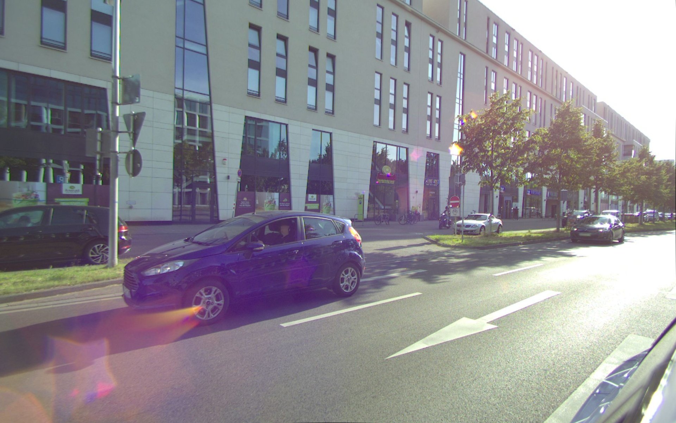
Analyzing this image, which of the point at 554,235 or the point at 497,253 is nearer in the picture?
the point at 497,253

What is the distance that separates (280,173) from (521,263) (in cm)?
1778

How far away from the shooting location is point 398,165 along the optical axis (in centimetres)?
3336

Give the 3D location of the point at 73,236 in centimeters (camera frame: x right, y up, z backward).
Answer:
(-602, -64, -809)

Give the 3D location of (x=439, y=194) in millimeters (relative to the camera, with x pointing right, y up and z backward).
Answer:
(11409, 1320, -37623)

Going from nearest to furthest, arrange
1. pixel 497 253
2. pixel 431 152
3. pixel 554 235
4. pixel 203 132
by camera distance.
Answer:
pixel 497 253, pixel 554 235, pixel 203 132, pixel 431 152

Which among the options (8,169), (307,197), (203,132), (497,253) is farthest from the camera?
(307,197)

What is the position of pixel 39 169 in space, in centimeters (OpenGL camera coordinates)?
(-1380, 171, -1642)

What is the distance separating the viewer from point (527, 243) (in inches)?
664

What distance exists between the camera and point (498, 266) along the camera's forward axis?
9547 millimetres

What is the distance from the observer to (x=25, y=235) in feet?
24.9

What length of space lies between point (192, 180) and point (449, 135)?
27.9 metres

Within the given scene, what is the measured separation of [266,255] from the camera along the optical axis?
5.00 metres

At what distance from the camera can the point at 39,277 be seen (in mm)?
6345

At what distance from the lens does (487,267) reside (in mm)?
9483

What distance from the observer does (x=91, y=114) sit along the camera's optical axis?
1768 cm

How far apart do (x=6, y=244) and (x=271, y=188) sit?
17357 mm

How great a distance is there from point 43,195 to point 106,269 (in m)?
13.0

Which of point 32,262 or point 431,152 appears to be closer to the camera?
point 32,262

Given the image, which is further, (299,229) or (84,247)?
(84,247)

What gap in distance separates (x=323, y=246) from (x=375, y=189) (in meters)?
25.8

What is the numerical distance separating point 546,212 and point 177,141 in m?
57.5

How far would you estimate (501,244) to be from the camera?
15204 millimetres
